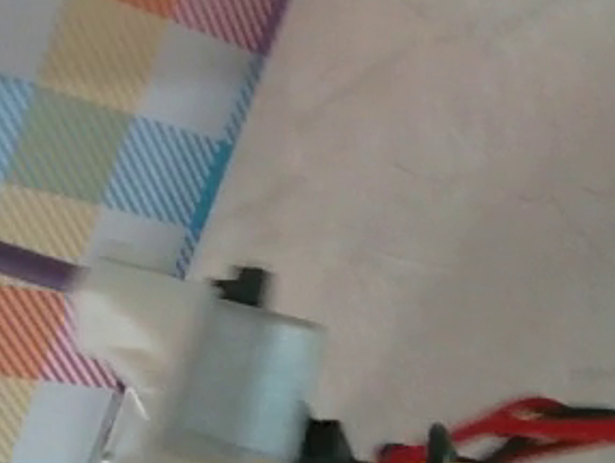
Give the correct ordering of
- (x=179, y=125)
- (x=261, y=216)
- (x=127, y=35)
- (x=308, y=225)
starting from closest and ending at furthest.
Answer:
(x=308, y=225)
(x=261, y=216)
(x=127, y=35)
(x=179, y=125)

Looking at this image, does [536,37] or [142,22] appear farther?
[142,22]

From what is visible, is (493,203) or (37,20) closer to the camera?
(493,203)

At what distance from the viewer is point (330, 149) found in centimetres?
59.7

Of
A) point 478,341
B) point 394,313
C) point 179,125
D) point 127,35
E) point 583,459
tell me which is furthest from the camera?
point 179,125

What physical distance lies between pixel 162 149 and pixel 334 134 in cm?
22.2

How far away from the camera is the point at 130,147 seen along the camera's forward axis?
2.448ft

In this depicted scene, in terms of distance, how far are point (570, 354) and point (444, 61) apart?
8.13 inches

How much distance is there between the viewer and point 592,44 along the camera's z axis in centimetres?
41.1

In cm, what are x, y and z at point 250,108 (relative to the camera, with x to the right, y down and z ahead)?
(-4.8, -10.5, 72.3)

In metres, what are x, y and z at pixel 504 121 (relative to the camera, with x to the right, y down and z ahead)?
(0.107, -0.060, 0.452)

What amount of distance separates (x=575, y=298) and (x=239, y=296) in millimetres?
256

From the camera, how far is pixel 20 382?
0.779 m

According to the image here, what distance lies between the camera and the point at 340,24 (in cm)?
62.2

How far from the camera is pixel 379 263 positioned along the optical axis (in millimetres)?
520

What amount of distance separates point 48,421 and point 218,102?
0.336m

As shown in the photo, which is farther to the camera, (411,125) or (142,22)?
(142,22)

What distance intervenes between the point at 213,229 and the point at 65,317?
16.7cm

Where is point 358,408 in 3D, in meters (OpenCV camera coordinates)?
(0.031, 0.104, 0.507)

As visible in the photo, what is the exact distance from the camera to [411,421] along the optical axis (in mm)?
465

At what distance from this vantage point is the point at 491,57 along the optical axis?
1.548ft

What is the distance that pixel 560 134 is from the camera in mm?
417

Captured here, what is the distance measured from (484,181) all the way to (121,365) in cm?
32.0
